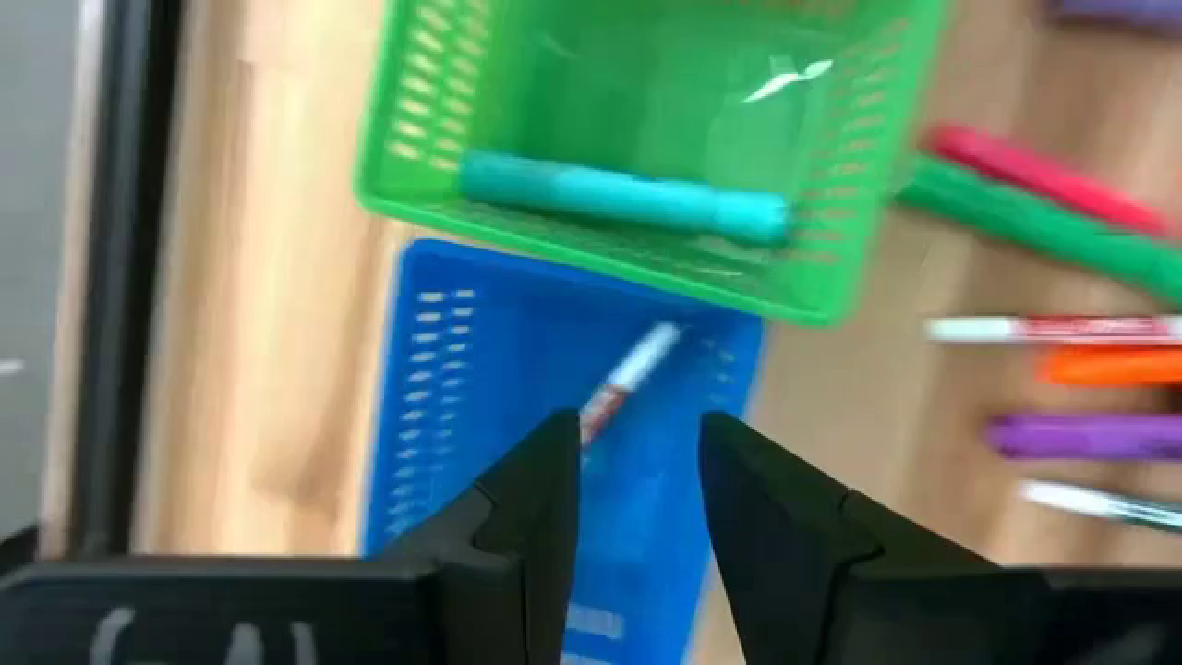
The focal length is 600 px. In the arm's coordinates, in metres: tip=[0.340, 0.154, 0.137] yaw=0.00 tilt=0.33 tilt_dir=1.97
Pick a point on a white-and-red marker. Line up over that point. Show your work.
White-and-red marker: at (628, 379)
Spot straight below the gripper: (665, 373)
Error right in the image ≈ -0.014 m
Error up in the image ≈ -0.001 m
Image right, in the arm's axes = (cos(yaw), sin(yaw)) = (cos(0.00), sin(0.00)) = (1.000, 0.000)
Image up, in the arm's axes = (-sin(yaw), cos(yaw)) = (0.000, 1.000)
Move = error right · image right + error up · image up = -0.014 · (1.000, 0.000) + (-0.001) · (0.000, 1.000) = (-0.014, -0.001) m
Target = tip + move = (0.340, 0.154) + (-0.014, -0.001) = (0.326, 0.153) m
Length of the move = √((-0.014)² + (-0.001)²) = 0.014 m
Lined up to begin with (within 0.02 m)? 0.014 < 0.02, so yes
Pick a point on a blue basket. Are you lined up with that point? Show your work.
Blue basket: at (444, 409)
Spot straight below the gripper: (665, 373)
Error right in the image ≈ -0.083 m
Error up in the image ≈ -0.012 m
Image right, in the arm's axes = (cos(yaw), sin(yaw)) = (cos(0.00), sin(0.00)) = (1.000, 0.000)
Image up, in the arm's axes = (-sin(yaw), cos(yaw)) = (0.000, 1.000)
Move = error right · image right + error up · image up = -0.083 · (1.000, 0.000) + (-0.012) · (0.000, 1.000) = (-0.083, -0.012) m
Target = tip + move = (0.340, 0.154) + (-0.083, -0.012) = (0.257, 0.142) m
Length of the move = √((-0.083)² + (-0.012)²) = 0.084 m
Lined up (within 0.02 m)? 0.084 ≥ 0.02, so no
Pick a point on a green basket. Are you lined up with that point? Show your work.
Green basket: at (398, 174)
Spot straight below the gripper: (665, 373)
Error right in the image ≈ -0.085 m
Error up in the image ≈ 0.069 m
Image right, in the arm's axes = (cos(yaw), sin(yaw)) = (cos(0.00), sin(0.00)) = (1.000, 0.000)
Image up, in the arm's axes = (-sin(yaw), cos(yaw)) = (0.000, 1.000)
Move = error right · image right + error up · image up = -0.085 · (1.000, 0.000) + 0.069 · (0.000, 1.000) = (-0.085, 0.069) m
Target = tip + move = (0.340, 0.154) + (-0.085, 0.069) = (0.255, 0.223) m
Length of the move = √((-0.085)² + 0.069²) = 0.109 m
Lined up (within 0.02 m)? 0.109 ≥ 0.02, so no
